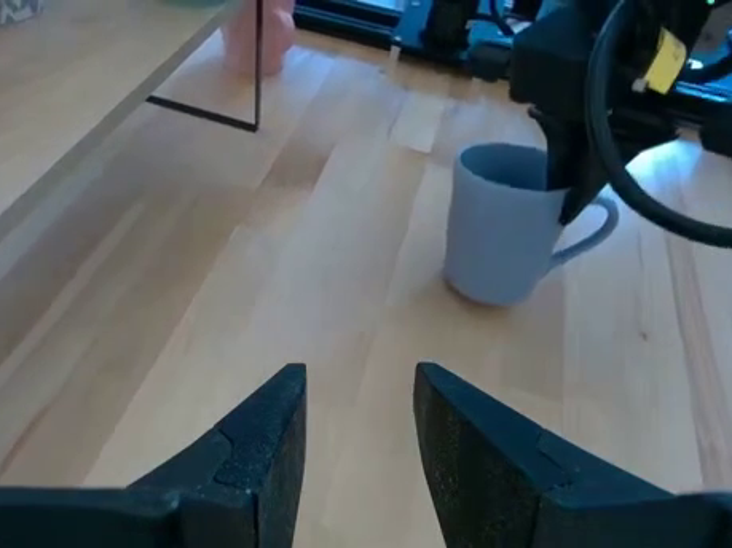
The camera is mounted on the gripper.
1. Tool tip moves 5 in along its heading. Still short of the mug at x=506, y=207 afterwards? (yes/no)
Yes
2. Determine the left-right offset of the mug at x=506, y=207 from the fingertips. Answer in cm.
12 cm right
